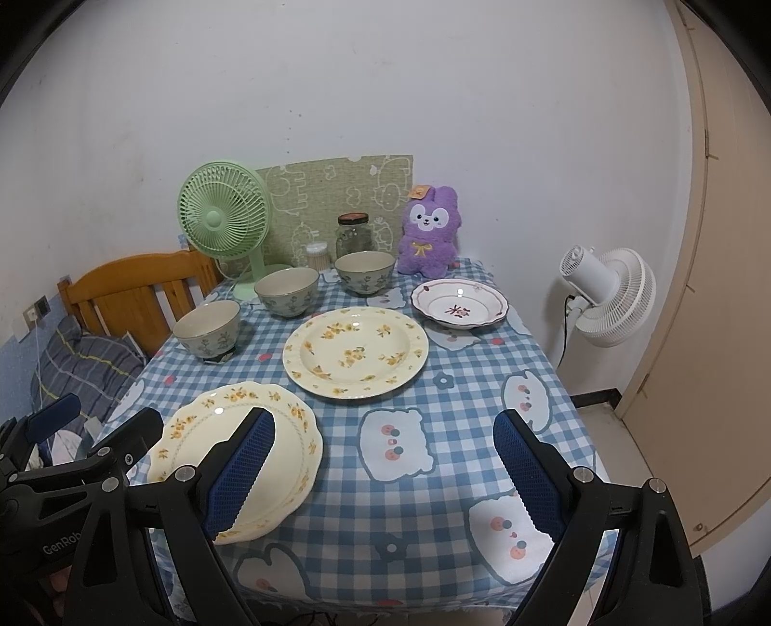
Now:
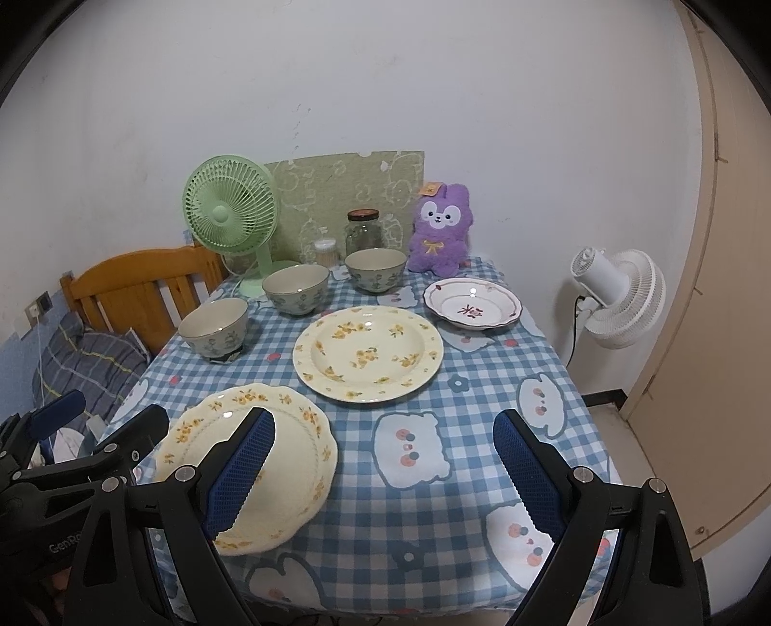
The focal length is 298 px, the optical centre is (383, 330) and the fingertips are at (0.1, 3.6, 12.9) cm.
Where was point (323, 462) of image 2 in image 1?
[309, 455]
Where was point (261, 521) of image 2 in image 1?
[249, 512]
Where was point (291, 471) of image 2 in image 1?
[278, 465]
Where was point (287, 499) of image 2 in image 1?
[274, 491]
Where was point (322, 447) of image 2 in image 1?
[308, 441]
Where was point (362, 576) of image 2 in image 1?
[346, 566]
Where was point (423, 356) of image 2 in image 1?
[409, 354]
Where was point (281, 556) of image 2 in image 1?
[268, 546]
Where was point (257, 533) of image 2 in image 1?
[245, 523]
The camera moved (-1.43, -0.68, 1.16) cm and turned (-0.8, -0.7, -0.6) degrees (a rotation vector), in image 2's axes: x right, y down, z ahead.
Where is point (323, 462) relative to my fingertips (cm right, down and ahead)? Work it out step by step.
In image 1: (309, 455)
Lens distortion: small
Without the rotation = (309, 455) rotated by (0.8, 0.7, 0.6) degrees = (312, 449)
Disparity in y = 449 - 462 = -13 px
Pixels from centre = 449 - 330 = 119 px
Depth = (focal length · move down - pixels from centre · move ahead) / disparity = (298 · (-0.68) - 119 · 1.16) / (-13) = (-202.64 - 138.04) / (-13) = -340.68 / (-13) = 26.2 cm
Right of the camera ≈ -5.8 cm
Down from the camera ≈ 12.6 cm
From the fingertips = (right, down, depth) - fingertips = (-5.8, 12.6, 26.2) - (0.1, 3.6, 12.9) = (-5.9, 9.0, 13.3) cm
Would closing now pinch that exact spot? no
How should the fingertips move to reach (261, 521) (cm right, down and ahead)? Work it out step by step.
In image 1: (249, 512)
Lens distortion: too large to triangulate
Depth ≈ 21.9 cm
Right of the camera ≈ -11.4 cm
Down from the camera ≈ 17.9 cm
From the fingertips = (right, down, depth) - fingertips = (-11.4, 17.9, 21.9) - (0.1, 3.6, 12.9) = (-11.5, 14.3, 9.0) cm
Would closing now pinch that exact spot? no
